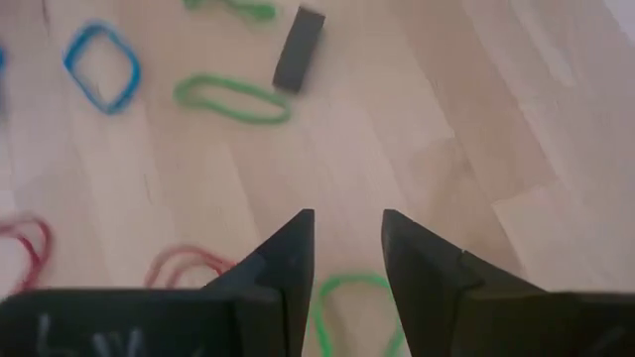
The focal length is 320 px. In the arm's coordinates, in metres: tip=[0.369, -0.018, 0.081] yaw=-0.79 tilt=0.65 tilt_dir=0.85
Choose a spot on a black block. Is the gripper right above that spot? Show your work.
Black block: at (298, 49)
Going straight down, the gripper lands at: (340, 249)
Offset right in the image ≈ -0.026 m
Offset up in the image ≈ 0.127 m
Image right, in the arm's axes = (cos(yaw), sin(yaw)) = (cos(-0.79), sin(-0.79)) = (0.704, -0.710)
Image up, in the arm's axes = (-sin(yaw), cos(yaw)) = (0.710, 0.704)
Move = offset right × image right + offset up × image up = -0.026 × (0.704, -0.710) + 0.127 × (0.710, 0.704) = (0.072, 0.108) m
Goal = tip + move = (0.369, -0.018) + (0.072, 0.108) = (0.441, 0.090) m
Distance to move = √(0.072² + 0.108²) = 0.130 m
Lined up (within 0.02 m)? 0.130 ≥ 0.02, so no
